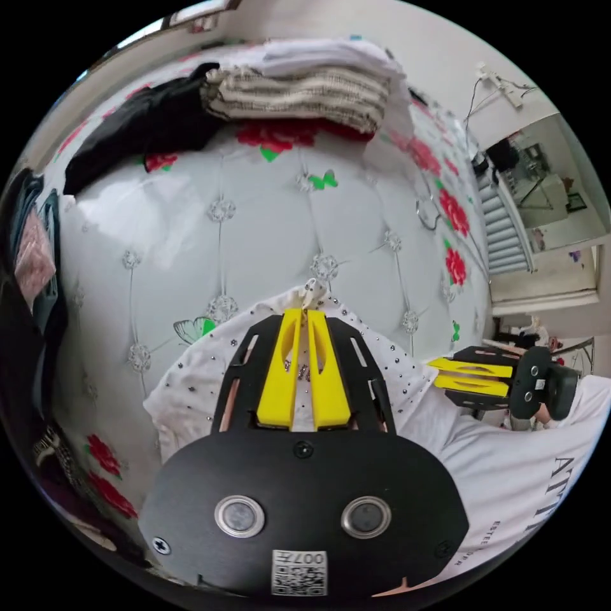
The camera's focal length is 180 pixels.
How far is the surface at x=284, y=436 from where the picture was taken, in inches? Roughly 1.9 in.
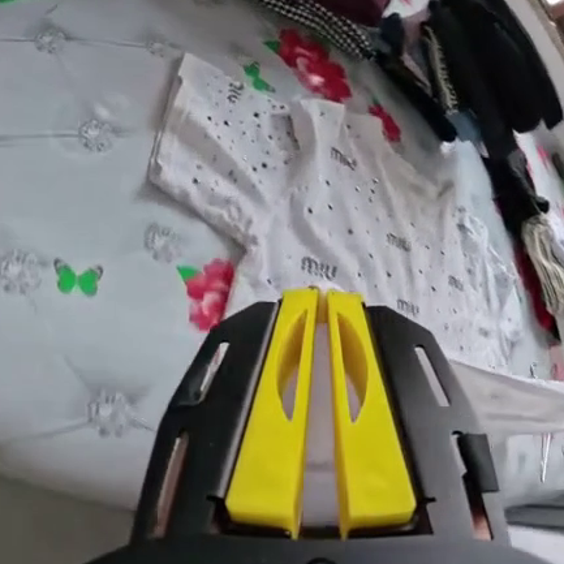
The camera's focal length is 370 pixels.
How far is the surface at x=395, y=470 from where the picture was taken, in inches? Roughly 2.5 in.
